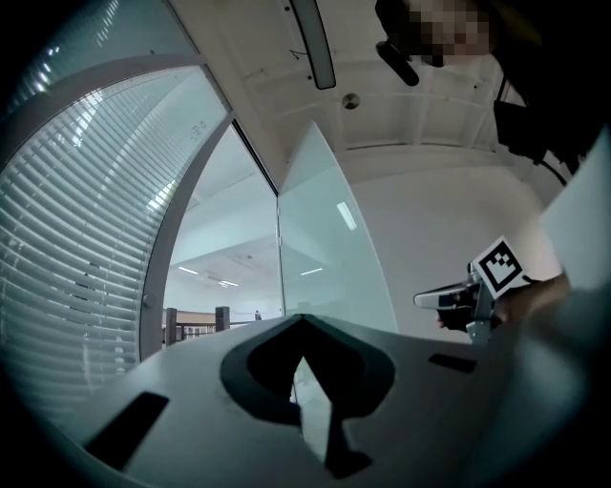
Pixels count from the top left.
<question>How far does the camera sit from the point at (x=399, y=179)? Round it.</question>
<answer>1.6 meters</answer>
<question>I'd like the distance from the camera to the point at (x=216, y=152). Round it.</question>
<answer>2.0 meters</answer>
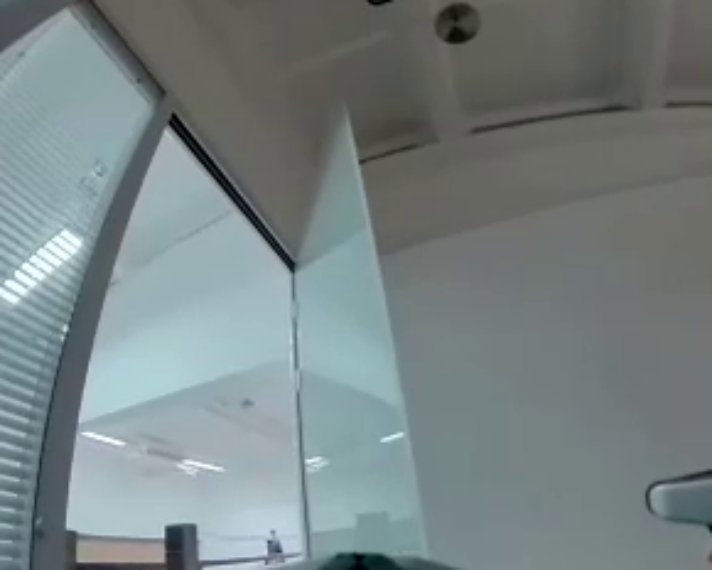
<question>How far does the camera sit from the point at (x=178, y=222)? Round it.</question>
<answer>3.0 meters</answer>
<question>I'd like the distance from the camera to the point at (x=551, y=156). Round it.</question>
<answer>2.3 meters</answer>
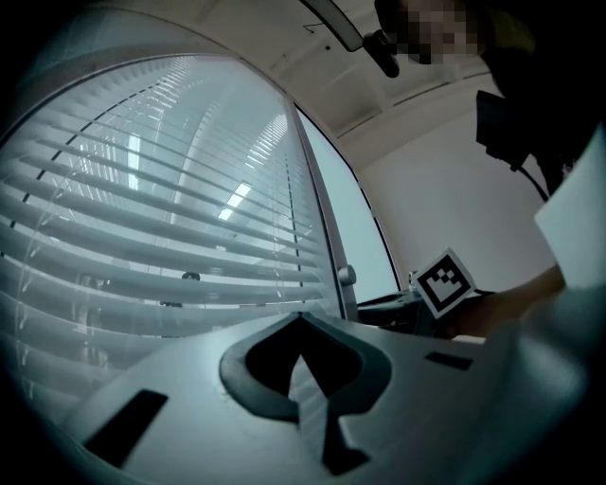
<question>How far does the camera sit from the point at (x=396, y=161)? Round it.</question>
<answer>1.3 meters</answer>
<question>I'd like the distance from the camera to the point at (x=318, y=124). Round it.</question>
<answer>0.9 meters</answer>
